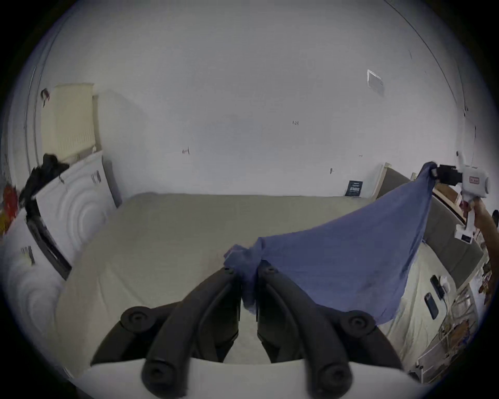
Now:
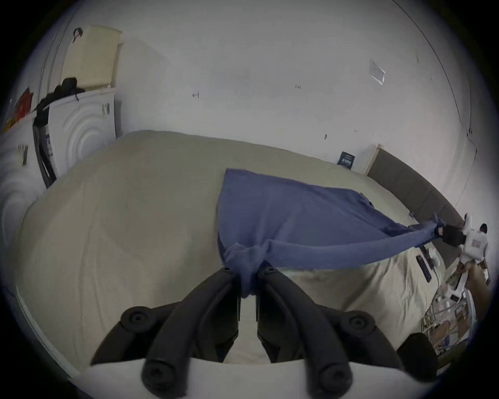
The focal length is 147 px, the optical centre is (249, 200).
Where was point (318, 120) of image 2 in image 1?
[321, 156]
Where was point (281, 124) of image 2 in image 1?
[282, 169]
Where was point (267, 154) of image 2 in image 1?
[271, 216]
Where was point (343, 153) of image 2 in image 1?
[350, 182]
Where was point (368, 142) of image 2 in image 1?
[374, 163]
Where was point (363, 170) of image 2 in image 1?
[372, 194]
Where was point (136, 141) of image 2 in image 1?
[133, 218]
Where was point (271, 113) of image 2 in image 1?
[270, 159]
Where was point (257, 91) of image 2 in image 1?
[250, 137]
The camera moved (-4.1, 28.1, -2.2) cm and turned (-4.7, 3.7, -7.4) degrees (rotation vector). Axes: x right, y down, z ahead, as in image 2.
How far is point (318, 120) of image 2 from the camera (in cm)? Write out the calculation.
Match in image 1: (321, 156)
Lens distortion: too large to triangulate
Depth ≈ 91.0 cm
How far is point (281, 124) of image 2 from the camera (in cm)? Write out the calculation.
Match in image 1: (282, 169)
Lens distortion: too large to triangulate
Depth ≈ 92.2 cm
